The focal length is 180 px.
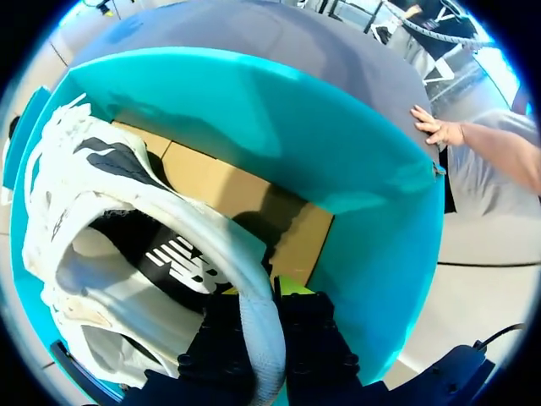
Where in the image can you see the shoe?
(128, 255)

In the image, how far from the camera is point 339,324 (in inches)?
3.86

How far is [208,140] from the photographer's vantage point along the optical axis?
0.15 m

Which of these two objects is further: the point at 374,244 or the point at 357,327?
the point at 374,244

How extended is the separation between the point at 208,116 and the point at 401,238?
149 millimetres

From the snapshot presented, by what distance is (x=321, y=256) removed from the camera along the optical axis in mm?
180

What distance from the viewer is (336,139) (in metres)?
0.08

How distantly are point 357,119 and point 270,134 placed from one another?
57 millimetres

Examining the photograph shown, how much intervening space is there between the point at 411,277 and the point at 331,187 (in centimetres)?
9.3

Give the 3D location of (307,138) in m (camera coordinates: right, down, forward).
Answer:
(0.022, -0.039, 0.095)

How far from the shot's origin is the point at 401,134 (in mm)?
62

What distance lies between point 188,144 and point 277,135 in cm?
12.2

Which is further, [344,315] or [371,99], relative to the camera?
[371,99]

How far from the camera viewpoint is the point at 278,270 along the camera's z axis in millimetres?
179

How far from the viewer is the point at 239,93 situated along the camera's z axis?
0.08 metres

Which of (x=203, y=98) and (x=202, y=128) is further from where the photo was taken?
(x=202, y=128)

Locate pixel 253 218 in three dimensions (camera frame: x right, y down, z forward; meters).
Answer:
(-0.016, 0.012, 0.184)

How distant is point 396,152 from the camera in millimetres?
69
